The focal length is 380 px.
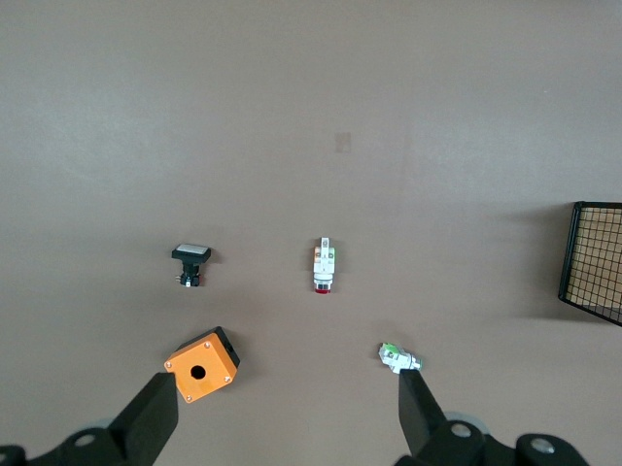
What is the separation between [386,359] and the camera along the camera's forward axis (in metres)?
0.572

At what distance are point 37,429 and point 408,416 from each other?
74.2 cm

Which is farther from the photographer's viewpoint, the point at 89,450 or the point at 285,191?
the point at 285,191

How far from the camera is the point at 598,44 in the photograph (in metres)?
0.549

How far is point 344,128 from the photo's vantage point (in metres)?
0.563

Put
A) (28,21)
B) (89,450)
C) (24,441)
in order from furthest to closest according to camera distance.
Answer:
(24,441) > (28,21) > (89,450)

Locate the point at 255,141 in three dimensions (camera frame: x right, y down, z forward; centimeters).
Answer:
(-8.9, -14.4, 56.6)

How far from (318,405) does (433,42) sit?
1.945 ft

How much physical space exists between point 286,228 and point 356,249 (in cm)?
11.3

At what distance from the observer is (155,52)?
549 millimetres

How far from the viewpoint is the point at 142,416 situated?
0.118m

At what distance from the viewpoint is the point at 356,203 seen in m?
0.578

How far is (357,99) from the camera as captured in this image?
0.558 metres

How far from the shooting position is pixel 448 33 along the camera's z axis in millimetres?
547

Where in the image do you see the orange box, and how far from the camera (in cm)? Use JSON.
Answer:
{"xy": [202, 364], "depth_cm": 54.2}

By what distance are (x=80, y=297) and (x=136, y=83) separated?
0.346 m

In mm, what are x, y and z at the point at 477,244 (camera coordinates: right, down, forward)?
(255, 11, 585)

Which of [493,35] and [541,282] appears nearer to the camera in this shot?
[493,35]
